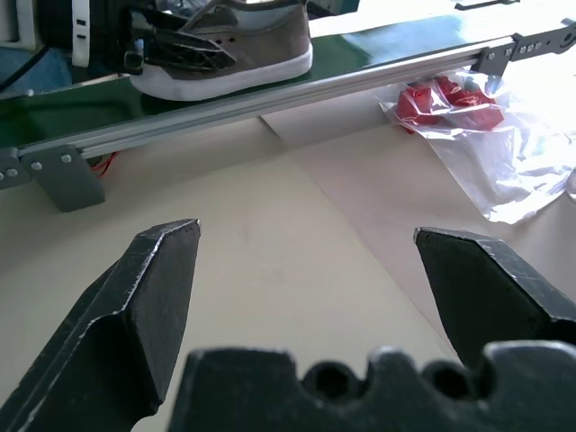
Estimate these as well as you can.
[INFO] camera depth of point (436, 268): 4 in.
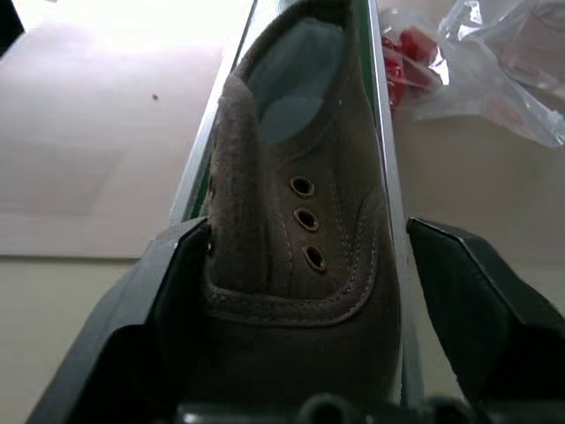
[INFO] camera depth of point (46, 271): 7 in.
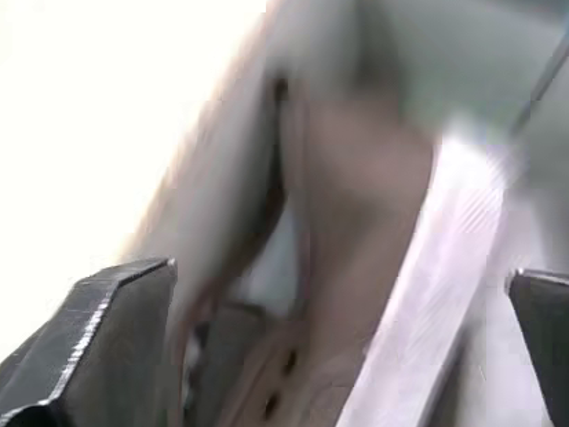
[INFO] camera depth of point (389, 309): 5 in.
